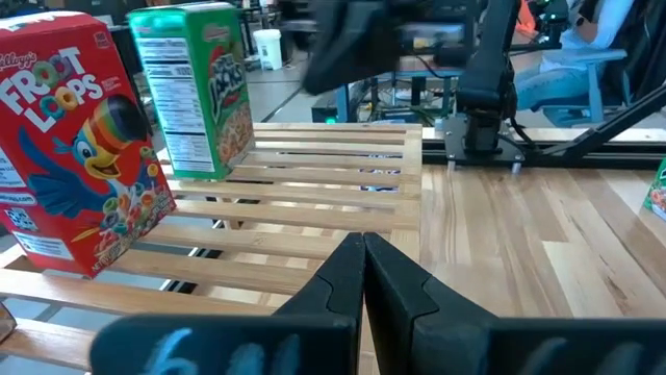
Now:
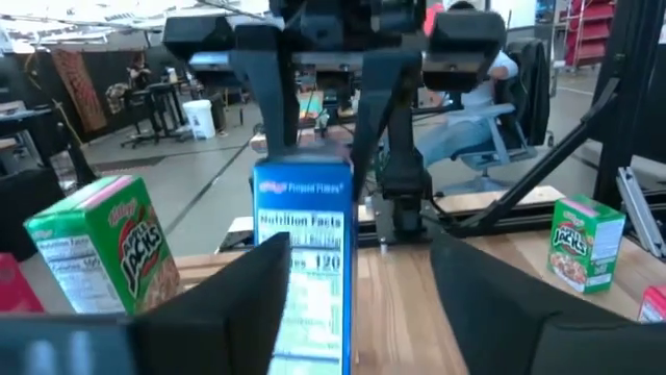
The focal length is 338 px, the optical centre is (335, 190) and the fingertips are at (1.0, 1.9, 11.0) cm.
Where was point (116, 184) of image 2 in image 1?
[213, 4]
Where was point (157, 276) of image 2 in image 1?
[235, 115]
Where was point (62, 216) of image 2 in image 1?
[164, 12]
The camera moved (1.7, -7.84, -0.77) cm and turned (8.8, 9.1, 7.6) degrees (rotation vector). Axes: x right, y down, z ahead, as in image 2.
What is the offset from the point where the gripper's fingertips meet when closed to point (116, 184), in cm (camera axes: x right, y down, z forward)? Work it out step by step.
Match in image 1: (213, 4)
Lens distortion: small
With the camera's turn undone = (213, 4) rotated by (-8.8, -9.1, -7.6) degrees = (138, 76)
Parallax in y = 76 - 184 = -108 px
Pixels from centre = 76 - 190 = -114 px
Depth = (focal length * move down - pixels from centre * move ahead) / parallax = (338 * (-7.84) - (-114) * (-0.77)) / (-108) = (-2649.92 - 87.78) / (-108) = -2737.7 / (-108) = 25.3 cm
Right of the camera ~ -16.6 cm
Down from the camera ~ -0.4 cm
From the fingertips = (right, down, depth) - fingertips = (-16.6, -0.4, 25.3) - (1.0, 1.9, 11.0) = (-17.6, -2.3, 14.3) cm
Between the fingers? no
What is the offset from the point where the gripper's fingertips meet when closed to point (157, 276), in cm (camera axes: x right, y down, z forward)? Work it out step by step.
Match in image 1: (235, 115)
Lens distortion: small
With the camera's turn undone = (235, 115) rotated by (-8.8, -9.1, -7.6) degrees = (170, 183)
Parallax in y = 183 - 276 = -93 px
Pixels from centre = 183 - 190 = -7 px
Depth = (focal length * move down - pixels from centre * move ahead) / parallax = (338 * (-7.84) - (-7) * (-0.77)) / (-93) = (-2649.92 - 5.39) / (-93) = -2655.31 / (-93) = 28.6 cm
Right of the camera ~ -15.2 cm
Down from the camera ~ 7.4 cm
From the fingertips = (right, down, depth) - fingertips = (-15.2, 7.4, 28.6) - (1.0, 1.9, 11.0) = (-16.2, 5.5, 17.6) cm
Between the fingers? no
